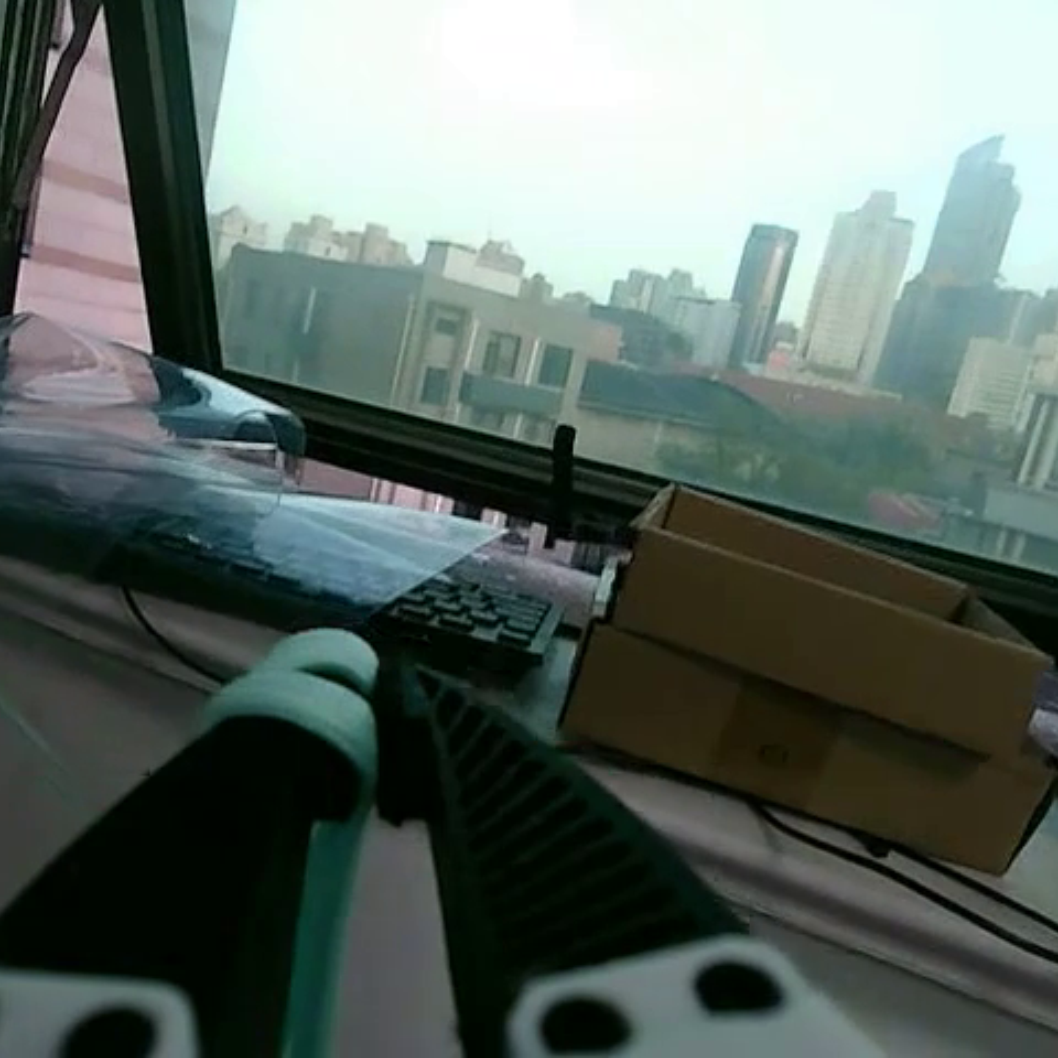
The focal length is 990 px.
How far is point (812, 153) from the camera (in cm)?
57.6
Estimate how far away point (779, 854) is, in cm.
35.1
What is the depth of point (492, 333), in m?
0.66
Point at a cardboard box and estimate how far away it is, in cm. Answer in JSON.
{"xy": [679, 710], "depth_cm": 36.3}
